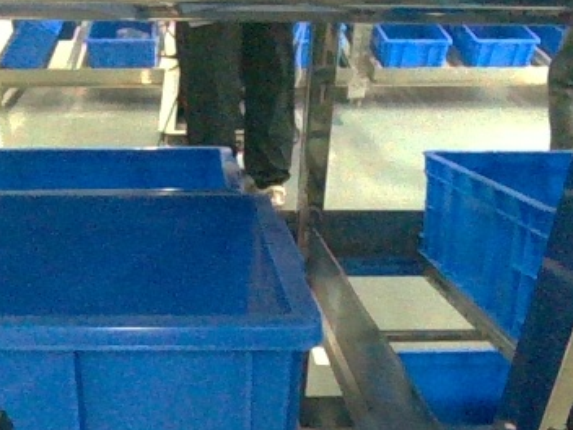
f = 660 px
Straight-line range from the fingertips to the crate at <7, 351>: 291 mm.
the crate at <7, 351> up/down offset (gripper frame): Down 150 mm.
